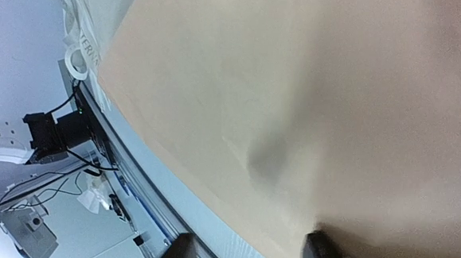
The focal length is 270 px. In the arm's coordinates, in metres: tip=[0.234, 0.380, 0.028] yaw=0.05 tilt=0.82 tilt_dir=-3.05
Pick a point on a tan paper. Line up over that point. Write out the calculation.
Tan paper: pixel (310, 67)
Spot straight below the gripper: (302, 205)
Gap right in the image ≈ -0.003 m
Gap up in the image ≈ 0.062 m
Image right, in the arm's axes = (cos(yaw), sin(yaw)) = (cos(0.05), sin(0.05)) = (0.999, 0.050)
Image up, in the arm's axes = (-sin(yaw), cos(yaw)) = (-0.050, 0.999)
Move = gap right × image right + gap up × image up = -0.003 × (0.999, 0.050) + 0.062 × (-0.050, 0.999) = (-0.006, 0.062) m
Target = tip + move = (0.234, 0.380) + (-0.006, 0.062) = (0.228, 0.442) m
Distance to move = √((-0.006)² + 0.062²) = 0.062 m
Lined up already (within 0.02 m)? 0.062 ≥ 0.02, so no
